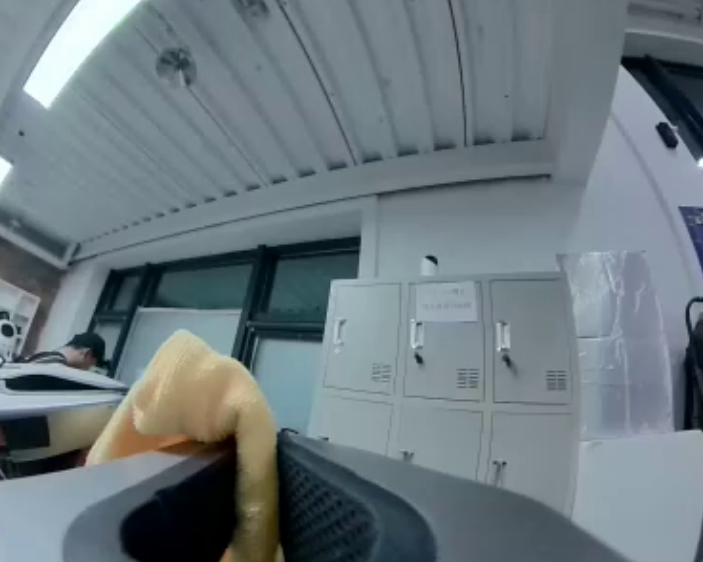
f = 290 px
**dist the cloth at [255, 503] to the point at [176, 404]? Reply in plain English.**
The cloth at [255, 503] and the point at [176, 404] sit about 4.5 cm from each other.

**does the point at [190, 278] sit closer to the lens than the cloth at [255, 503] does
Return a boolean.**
False

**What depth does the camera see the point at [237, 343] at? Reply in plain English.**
The camera is separated from the point at [237, 343] by 209.0 cm.

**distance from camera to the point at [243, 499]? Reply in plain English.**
The point at [243, 499] sits 8.1 cm from the camera.

